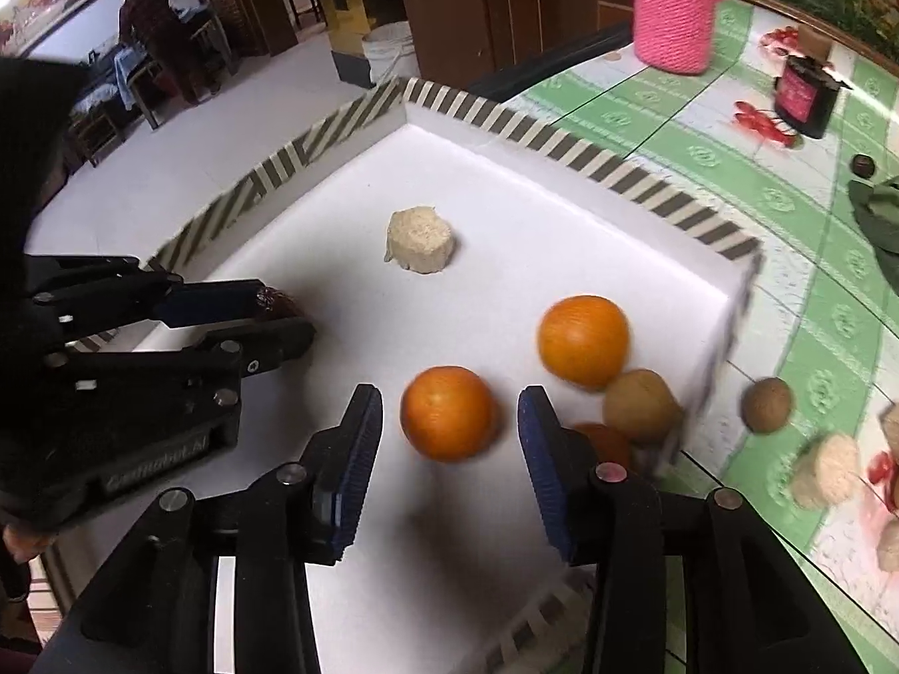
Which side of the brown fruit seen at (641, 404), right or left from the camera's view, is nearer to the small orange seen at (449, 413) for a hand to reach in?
Left.

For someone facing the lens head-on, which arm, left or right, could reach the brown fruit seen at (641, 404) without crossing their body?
Left.

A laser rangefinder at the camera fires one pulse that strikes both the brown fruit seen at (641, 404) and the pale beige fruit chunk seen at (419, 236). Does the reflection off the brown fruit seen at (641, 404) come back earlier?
Yes.

